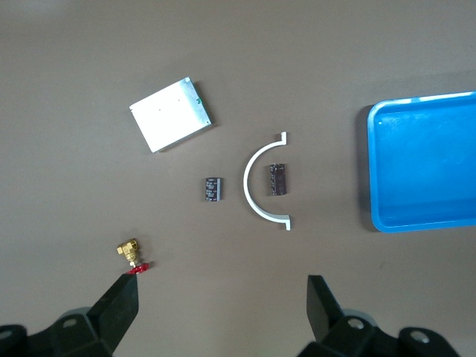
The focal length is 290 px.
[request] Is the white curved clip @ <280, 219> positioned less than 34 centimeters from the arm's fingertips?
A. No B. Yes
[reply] A.
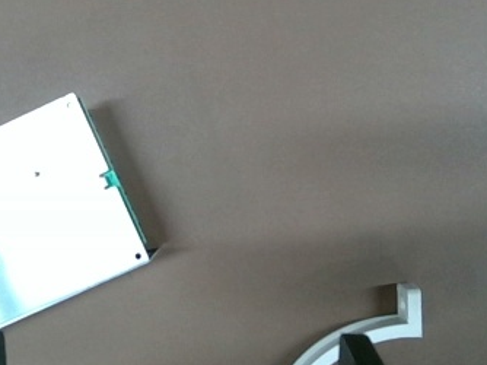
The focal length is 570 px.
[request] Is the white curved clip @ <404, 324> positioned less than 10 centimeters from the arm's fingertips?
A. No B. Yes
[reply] A.
